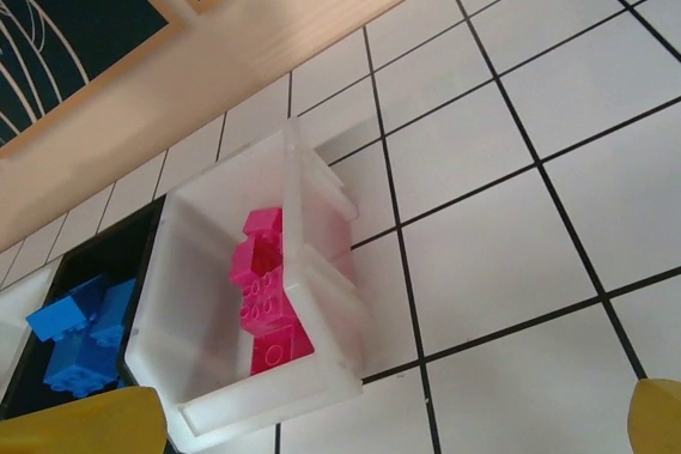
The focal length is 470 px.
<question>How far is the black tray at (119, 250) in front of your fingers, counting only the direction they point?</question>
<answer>26.5 centimeters</answer>
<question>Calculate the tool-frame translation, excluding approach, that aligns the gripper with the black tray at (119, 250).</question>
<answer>21.6 centimeters left, 10.7 centimeters down</answer>
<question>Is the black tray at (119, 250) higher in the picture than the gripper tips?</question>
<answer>yes</answer>
